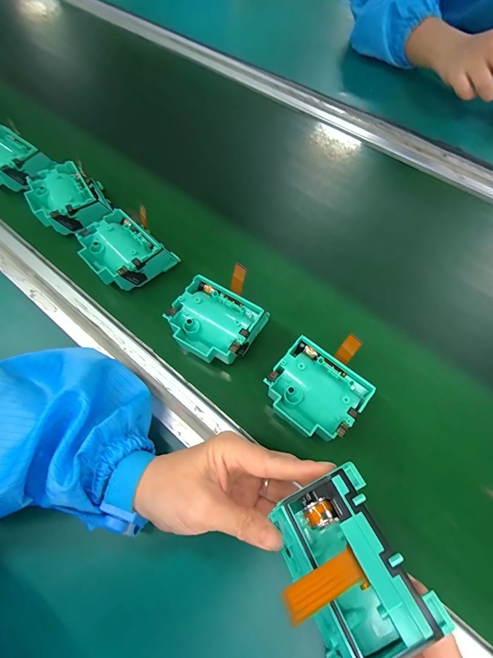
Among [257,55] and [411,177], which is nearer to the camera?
[411,177]

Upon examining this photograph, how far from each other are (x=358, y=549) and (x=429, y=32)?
622 mm

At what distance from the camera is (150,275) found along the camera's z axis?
344 millimetres

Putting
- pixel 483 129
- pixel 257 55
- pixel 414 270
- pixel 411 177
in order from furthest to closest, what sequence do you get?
pixel 257 55 → pixel 414 270 → pixel 411 177 → pixel 483 129

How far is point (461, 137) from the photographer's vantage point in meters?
0.47

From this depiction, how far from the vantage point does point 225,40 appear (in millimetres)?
1219

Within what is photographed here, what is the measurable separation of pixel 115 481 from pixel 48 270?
26.0 cm

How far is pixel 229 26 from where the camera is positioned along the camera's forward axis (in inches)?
47.47

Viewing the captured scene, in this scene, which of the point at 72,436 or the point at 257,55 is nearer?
the point at 72,436

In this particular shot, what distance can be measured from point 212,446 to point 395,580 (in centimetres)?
11.8

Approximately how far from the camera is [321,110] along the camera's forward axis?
1.565 feet

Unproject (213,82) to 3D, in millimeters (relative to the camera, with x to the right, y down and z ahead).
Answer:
(-47, -354, 467)

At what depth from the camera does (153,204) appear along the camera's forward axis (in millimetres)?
490

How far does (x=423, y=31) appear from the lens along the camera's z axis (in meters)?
0.46

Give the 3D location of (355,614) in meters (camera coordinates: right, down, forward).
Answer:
(0.050, 0.131, 0.149)

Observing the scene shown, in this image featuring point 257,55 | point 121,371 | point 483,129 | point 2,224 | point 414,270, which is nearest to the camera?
point 121,371

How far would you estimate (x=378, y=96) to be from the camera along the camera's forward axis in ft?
1.62

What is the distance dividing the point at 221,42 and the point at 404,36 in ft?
3.38

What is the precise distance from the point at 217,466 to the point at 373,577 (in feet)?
0.33

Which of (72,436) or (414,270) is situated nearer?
(72,436)

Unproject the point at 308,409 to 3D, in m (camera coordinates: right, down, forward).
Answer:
(0.050, 0.065, 0.263)

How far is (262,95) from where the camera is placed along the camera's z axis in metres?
0.48

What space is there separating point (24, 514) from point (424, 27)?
0.74m
